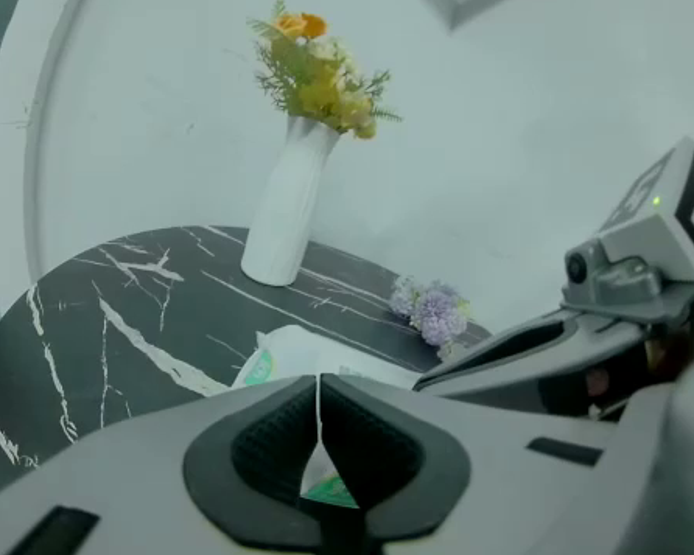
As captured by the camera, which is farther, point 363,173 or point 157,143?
point 363,173

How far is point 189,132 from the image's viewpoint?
36.2 cm

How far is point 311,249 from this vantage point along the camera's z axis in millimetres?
589

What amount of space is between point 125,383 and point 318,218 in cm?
60.7

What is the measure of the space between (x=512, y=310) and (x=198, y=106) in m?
0.850

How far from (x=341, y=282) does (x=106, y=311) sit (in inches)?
14.99

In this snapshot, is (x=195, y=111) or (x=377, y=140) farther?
(x=377, y=140)

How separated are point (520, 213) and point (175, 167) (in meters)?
0.811

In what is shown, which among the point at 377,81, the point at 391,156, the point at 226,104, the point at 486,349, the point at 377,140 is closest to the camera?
the point at 486,349

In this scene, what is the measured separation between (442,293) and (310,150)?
309 millimetres

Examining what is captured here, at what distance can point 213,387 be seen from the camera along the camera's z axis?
159 mm

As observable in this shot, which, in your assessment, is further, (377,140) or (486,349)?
(377,140)

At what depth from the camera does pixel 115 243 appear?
24.9 cm

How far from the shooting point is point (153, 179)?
0.360m

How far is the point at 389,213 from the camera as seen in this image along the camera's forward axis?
2.655 ft

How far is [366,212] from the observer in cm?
76.8

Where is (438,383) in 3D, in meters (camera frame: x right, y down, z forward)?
(0.044, 0.050, 0.105)

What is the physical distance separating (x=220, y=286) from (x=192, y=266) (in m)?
0.063

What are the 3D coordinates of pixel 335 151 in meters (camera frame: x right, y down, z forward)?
(-0.027, -0.345, 0.591)

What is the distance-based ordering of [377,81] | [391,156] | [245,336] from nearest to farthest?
[245,336] → [377,81] → [391,156]

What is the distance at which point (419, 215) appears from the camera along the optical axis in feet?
2.393

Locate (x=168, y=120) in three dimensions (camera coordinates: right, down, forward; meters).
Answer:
(-0.342, -0.310, 0.325)

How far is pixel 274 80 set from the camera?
0.720ft
